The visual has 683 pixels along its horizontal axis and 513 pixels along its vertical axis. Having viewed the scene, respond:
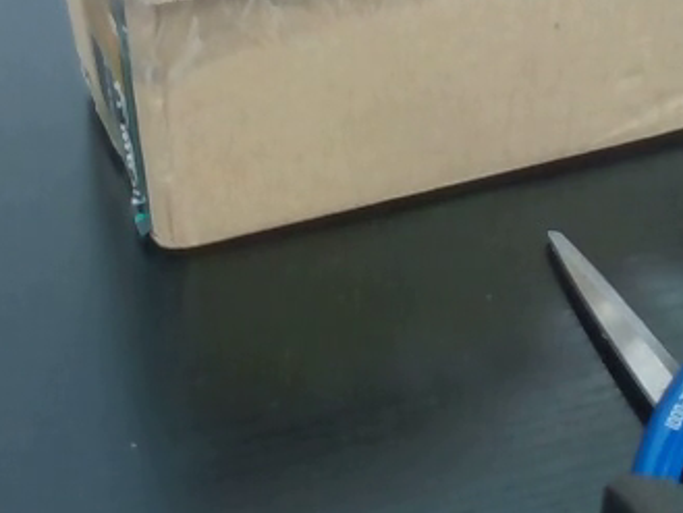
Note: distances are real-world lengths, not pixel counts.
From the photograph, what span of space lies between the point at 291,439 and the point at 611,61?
0.151 m

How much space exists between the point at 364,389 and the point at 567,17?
0.394 ft

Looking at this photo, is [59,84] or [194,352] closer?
[194,352]

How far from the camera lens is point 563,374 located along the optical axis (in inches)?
12.72

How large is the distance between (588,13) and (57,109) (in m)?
0.176

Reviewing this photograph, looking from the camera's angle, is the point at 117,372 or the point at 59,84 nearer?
the point at 117,372

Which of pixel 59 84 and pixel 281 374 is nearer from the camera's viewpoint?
pixel 281 374

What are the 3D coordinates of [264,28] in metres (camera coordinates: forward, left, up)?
(0.324, 0.020, 0.058)

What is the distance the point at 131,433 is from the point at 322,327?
0.061 m

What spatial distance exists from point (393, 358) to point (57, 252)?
0.346 ft

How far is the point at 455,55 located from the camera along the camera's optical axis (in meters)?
0.352

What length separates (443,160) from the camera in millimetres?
375

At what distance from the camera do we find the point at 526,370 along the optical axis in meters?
0.324

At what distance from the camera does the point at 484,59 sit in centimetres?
35.7

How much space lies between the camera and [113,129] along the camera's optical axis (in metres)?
0.393

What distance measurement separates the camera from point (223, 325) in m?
0.337

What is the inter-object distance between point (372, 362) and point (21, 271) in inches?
4.18

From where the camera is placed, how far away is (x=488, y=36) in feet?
1.154

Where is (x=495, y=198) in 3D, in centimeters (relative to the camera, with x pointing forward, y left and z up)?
(38.1, -4.5, 1.7)

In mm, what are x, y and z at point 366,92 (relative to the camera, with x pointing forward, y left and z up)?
(350, -7, 45)

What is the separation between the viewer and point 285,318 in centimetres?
33.9
